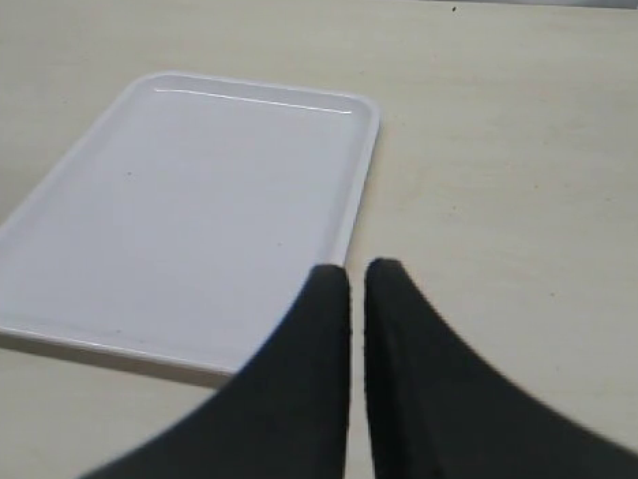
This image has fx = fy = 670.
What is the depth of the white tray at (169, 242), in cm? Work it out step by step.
Physical size ≈ 19.6 cm
Opposite edges: (35, 189), (346, 244)
Apparent size = √((346 − 35)² + (244 − 189)²) = 316 px
Depth = focal length × physical size / apparent size = 670 × 19.6 / 316 = 41.6 cm
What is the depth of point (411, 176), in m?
0.446
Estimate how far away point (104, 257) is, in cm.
38.2
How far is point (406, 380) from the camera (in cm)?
7.7
